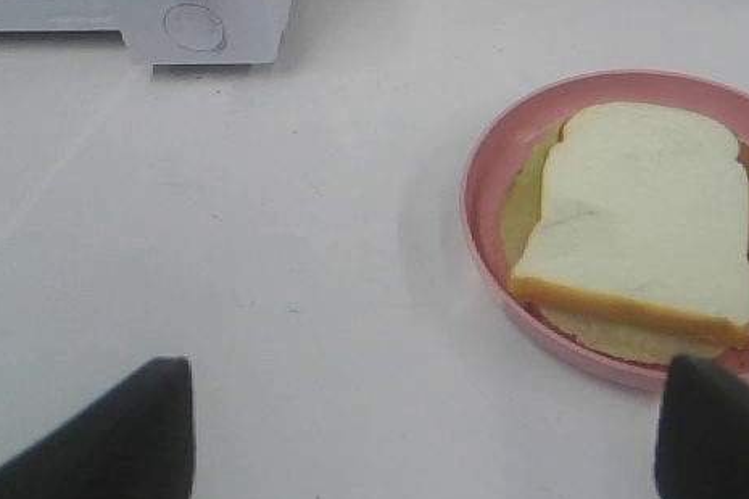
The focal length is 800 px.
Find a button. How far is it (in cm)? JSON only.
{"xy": [194, 26], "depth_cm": 49.4}
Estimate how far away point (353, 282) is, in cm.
43.1
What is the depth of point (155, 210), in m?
0.465
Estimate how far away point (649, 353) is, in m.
0.381
